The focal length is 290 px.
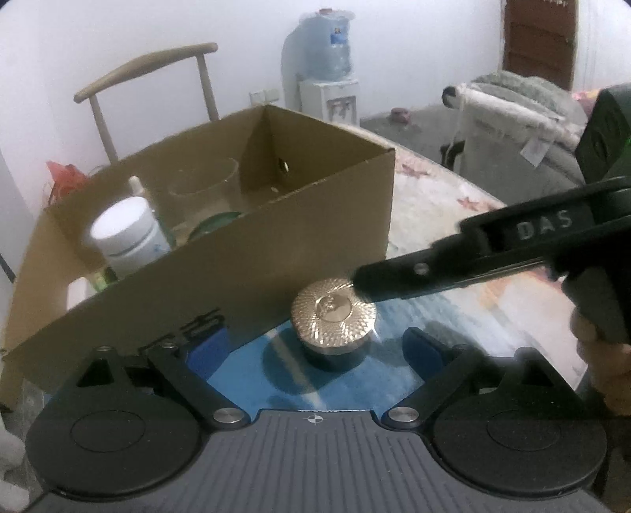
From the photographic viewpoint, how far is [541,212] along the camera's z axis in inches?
3.48

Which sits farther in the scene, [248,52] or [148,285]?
[248,52]

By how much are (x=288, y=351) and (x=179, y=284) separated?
0.345 feet

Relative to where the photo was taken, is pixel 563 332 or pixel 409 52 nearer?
pixel 563 332

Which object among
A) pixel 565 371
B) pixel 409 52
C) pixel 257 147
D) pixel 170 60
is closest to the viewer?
pixel 565 371

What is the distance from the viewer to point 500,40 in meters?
1.847

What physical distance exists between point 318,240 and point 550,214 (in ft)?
0.507

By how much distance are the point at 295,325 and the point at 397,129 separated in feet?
6.202

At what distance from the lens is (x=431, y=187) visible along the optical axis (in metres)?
0.392

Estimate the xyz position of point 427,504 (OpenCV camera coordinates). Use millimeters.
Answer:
(18, 41, 36)

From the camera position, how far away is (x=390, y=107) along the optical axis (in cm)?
190.7

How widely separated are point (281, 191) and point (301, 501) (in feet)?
1.265

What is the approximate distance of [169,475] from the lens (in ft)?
0.133

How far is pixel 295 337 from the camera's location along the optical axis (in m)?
0.237

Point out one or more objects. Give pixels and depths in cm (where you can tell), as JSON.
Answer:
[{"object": "chair", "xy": [146, 65], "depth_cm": 61.6}, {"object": "cardboard box", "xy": [244, 253], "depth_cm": 18.0}, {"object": "ribbed gold lid", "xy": [333, 316], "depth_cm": 20.0}, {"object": "white bottle", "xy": [126, 237], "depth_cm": 17.3}, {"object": "clear glass container", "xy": [204, 186]}]

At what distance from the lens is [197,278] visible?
16.8 cm

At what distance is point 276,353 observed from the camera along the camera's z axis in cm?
22.9

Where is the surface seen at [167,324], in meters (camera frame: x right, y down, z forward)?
(-0.099, 0.038, 0.171)
